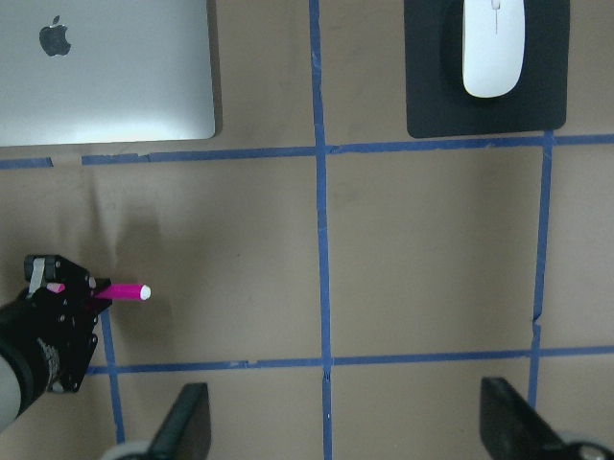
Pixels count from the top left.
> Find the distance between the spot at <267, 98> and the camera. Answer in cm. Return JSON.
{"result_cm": 45.5}
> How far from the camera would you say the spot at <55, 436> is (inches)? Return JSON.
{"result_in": 20.8}
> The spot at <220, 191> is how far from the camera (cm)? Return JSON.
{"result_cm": 47.3}
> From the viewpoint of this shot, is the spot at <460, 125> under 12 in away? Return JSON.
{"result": false}
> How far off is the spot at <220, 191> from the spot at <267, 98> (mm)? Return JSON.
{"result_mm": 108}
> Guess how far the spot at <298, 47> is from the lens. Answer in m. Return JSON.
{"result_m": 0.446}
